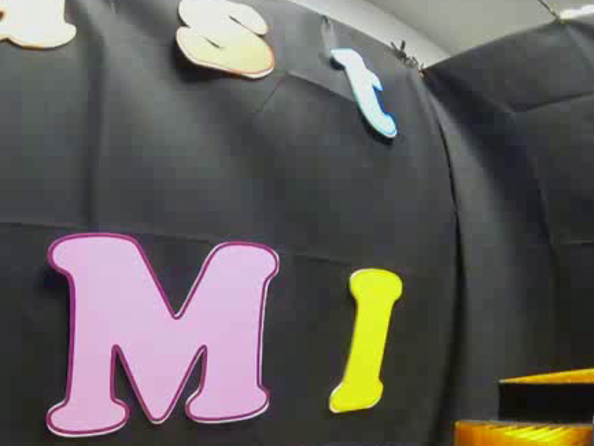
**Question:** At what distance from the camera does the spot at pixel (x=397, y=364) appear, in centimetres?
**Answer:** About 92 cm from the camera.

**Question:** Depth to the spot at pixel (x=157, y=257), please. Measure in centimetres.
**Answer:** It's roughly 58 cm from the lens.

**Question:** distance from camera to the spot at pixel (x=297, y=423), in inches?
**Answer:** Estimated at 28 in.

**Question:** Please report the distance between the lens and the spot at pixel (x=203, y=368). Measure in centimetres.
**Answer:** It's roughly 60 cm from the lens.

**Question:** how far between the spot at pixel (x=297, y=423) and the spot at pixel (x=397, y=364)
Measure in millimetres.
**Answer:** My estimate is 316 mm.

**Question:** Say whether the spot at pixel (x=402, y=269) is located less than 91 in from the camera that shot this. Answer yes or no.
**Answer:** yes

